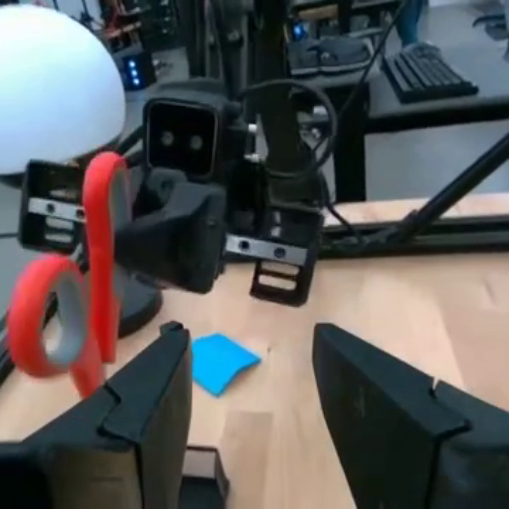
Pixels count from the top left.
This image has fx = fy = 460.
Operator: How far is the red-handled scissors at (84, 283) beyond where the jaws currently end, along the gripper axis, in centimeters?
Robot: 5.1
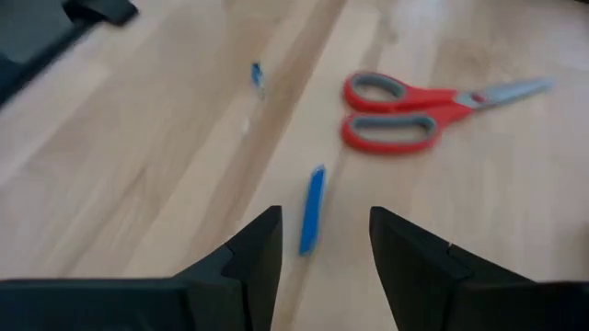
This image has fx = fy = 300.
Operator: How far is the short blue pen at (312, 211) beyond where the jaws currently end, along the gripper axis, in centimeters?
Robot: 5.8
